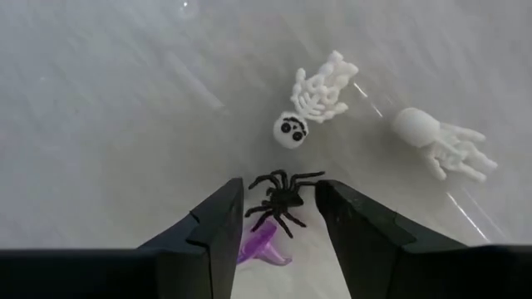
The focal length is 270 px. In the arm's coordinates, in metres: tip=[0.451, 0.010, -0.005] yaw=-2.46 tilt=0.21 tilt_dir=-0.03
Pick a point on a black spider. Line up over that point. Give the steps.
Black spider: pixel (285, 198)
Spot straight below the gripper: (291, 195)
Gap right in the image ~ -0.002 m
Gap up in the image ~ 0.000 m
Image right, in the arm's axes = (cos(yaw), sin(yaw)) = (cos(-2.46), sin(-2.46)) = (-0.777, -0.630)
Image up, in the arm's axes = (-sin(yaw), cos(yaw)) = (0.630, -0.777)
Move = gap right * image right + gap up * image up = -0.002 * (-0.777, -0.630) + 0.000 * (0.630, -0.777) = (0.002, 0.001) m
Target = tip + move = (0.451, 0.010) + (0.002, 0.001) = (0.453, 0.011) m
Distance to move = sqrt(0.002**2 + 0.001**2) = 0.002 m
Already lined up (within 0.02 m)? 0.002 < 0.02, so yes
